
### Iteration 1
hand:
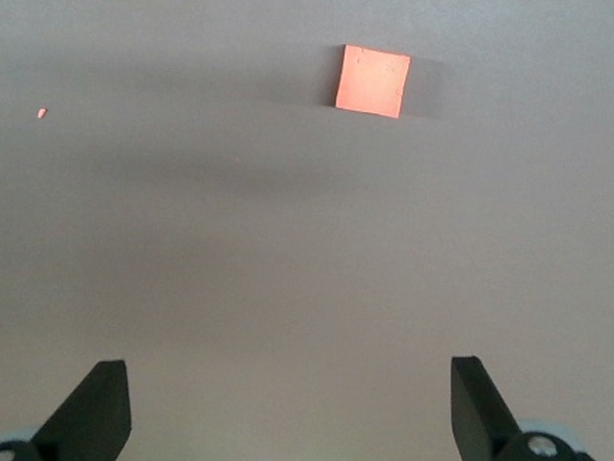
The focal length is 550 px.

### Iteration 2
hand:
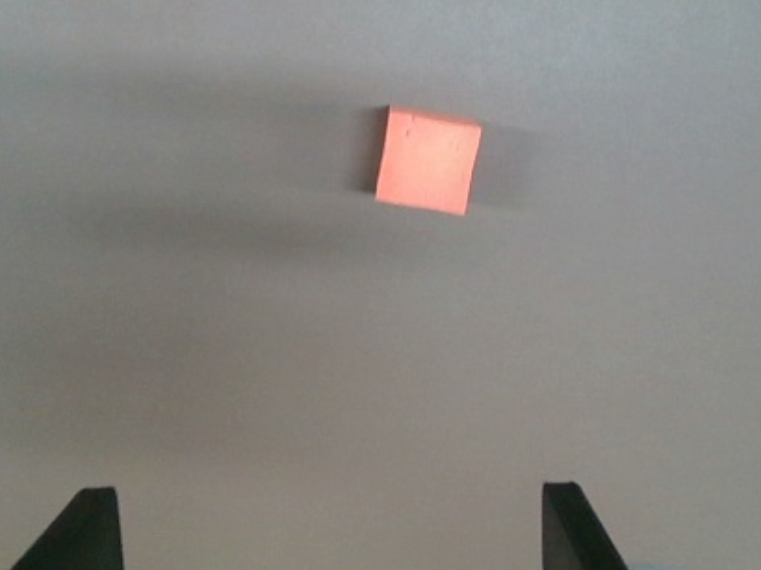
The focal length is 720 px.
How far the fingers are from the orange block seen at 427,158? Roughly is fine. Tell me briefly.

Around 13 inches to the orange block seen at 427,158.

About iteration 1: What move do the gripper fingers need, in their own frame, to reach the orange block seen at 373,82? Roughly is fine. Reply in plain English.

Approximately 2 inches to the right, 4 inches up and 15 inches forward.

